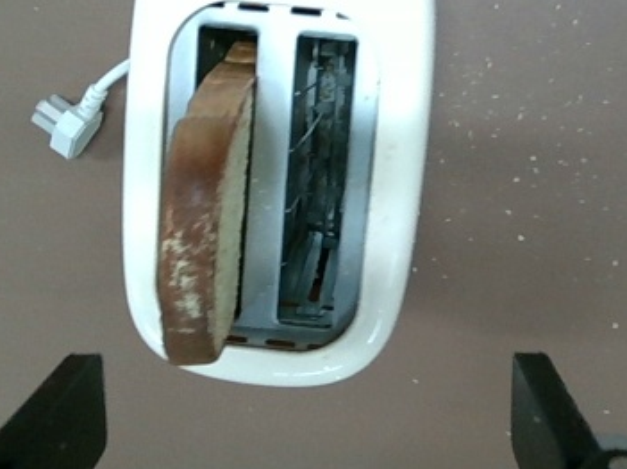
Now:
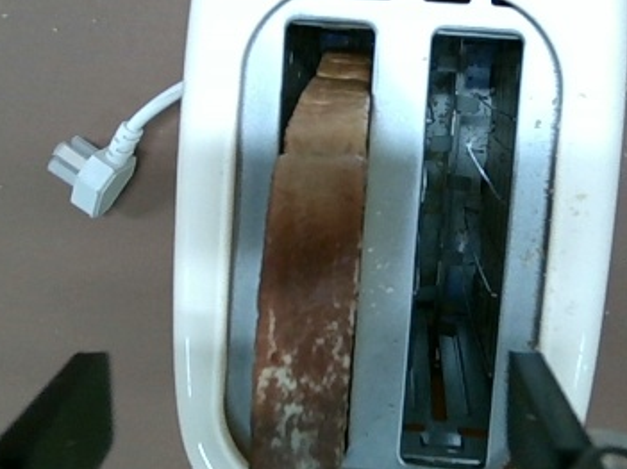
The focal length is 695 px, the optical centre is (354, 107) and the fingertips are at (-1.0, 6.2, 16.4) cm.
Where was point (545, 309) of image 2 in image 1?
[368, 221]
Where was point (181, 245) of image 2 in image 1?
[127, 174]
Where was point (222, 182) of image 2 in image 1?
[154, 134]
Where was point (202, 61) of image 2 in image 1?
[140, 51]
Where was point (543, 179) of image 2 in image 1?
[369, 135]
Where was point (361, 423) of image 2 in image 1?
[249, 296]
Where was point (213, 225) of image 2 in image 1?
[149, 164]
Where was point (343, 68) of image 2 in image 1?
[245, 54]
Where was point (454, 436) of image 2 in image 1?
[319, 310]
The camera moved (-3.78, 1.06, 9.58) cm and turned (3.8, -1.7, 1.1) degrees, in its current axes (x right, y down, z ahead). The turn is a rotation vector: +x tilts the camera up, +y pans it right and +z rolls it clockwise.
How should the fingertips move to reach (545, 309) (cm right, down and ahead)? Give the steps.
Same point in image 1: (368, 221)
Lens distortion: small
Corrected for the turn = (368, 221) rotated by (-3.8, 1.7, -1.1) degrees = (392, 269)
Parallax in x = 392 - 545 = -153 px
Pixels from centre = 392 - 354 = 38 px
Depth = (focal length · move right - pixels from centre · move ahead) / parallax = (695 · (-3.78) - 38 · 9.58) / (-153) = (-2627.1 - 364.04) / (-153) = -2991.14 / (-153) = 19.5 cm
Right of the camera = (x - centre x) · depth / focal length = (545 - 354) · 19.5 / 695 = 5.4 cm
Down from the camera = (y - centre y) · depth / focal length = (309 - 107) · 19.5 / 695 = 5.7 cm
From the fingertips = (right, down, depth) - fingertips = (5.4, 5.7, 19.5) - (-1.0, 6.2, 16.4) = (6.4, -0.5, 3.1) cm
Is that point where the fingertips would close? no
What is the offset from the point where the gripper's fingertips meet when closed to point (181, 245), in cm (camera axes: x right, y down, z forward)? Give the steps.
Same point in image 1: (127, 174)
Lens distortion: small
Corrected for the turn = (127, 174) rotated by (-3.8, 1.7, -1.1) degrees = (149, 224)
Parallax in x = 149 - 181 = -32 px
Pixels from centre = 149 - 354 = -205 px
Depth = (focal length · move right - pixels from centre · move ahead) / parallax = (695 · (-3.78) - (-205) · 9.58) / (-32) = (-2627.1 - (-1963.9)) / (-32) = -663.2 / (-32) = 20.7 cm
Right of the camera = (x - centre x) · depth / focal length = (181 - 354) · 20.7 / 695 = -5.2 cm
Down from the camera = (y - centre y) · depth / focal length = (245 - 107) · 20.7 / 695 = 4.1 cm
From the fingertips = (right, down, depth) - fingertips = (-5.2, 4.1, 20.7) - (-1.0, 6.2, 16.4) = (-4.2, -2.1, 4.3) cm
Is that point where the fingertips would close? no
